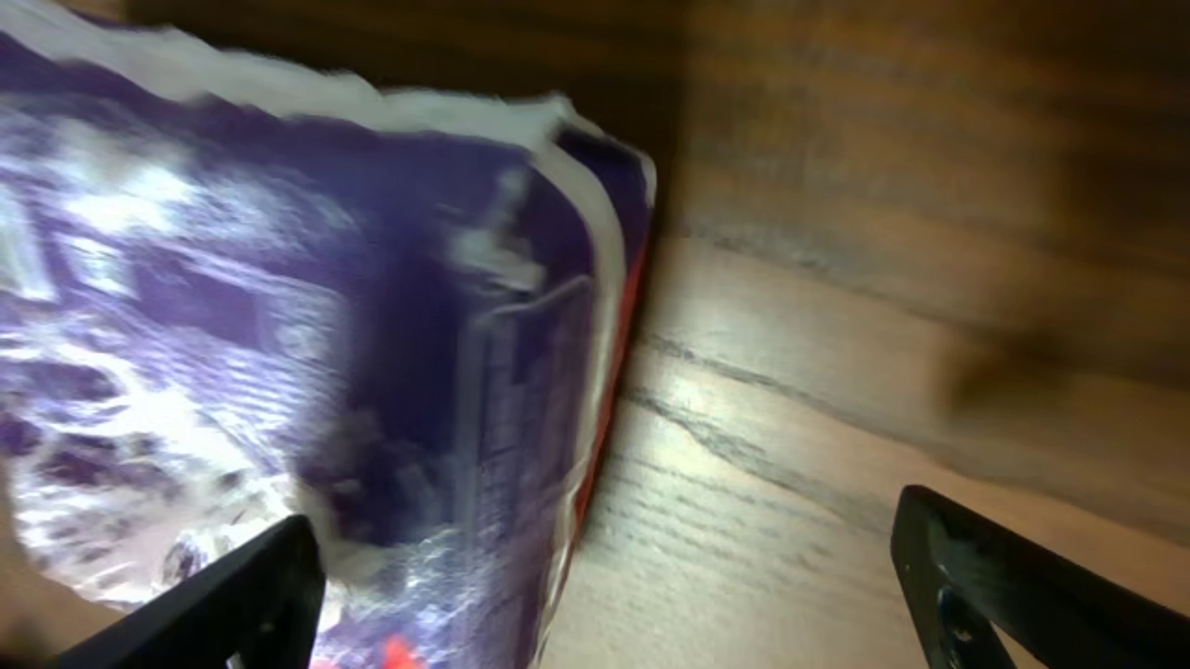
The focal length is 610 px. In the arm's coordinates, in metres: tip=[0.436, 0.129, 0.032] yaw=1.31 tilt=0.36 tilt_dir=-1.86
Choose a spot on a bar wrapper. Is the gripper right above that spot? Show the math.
Bar wrapper: pixel (320, 259)
Where the gripper would land: (657, 422)
Offset right in the image ~ -0.031 m
Offset up in the image ~ 0.049 m
Image right, in the arm's axes = (cos(yaw), sin(yaw)) = (cos(1.31), sin(1.31)) = (0.258, 0.966)
Image up, in the arm's axes = (-sin(yaw), cos(yaw)) = (-0.966, 0.258)
Move = offset right * image right + offset up * image up = -0.031 * (0.258, 0.966) + 0.049 * (-0.966, 0.258) = (-0.055, -0.017) m
Target = tip + move = (0.436, 0.129) + (-0.055, -0.017) = (0.381, 0.112) m
Length of the move = sqrt((-0.055)**2 + (-0.017)**2) = 0.058 m
Lined up (within 0.02 m)? 0.058 >= 0.02, so no
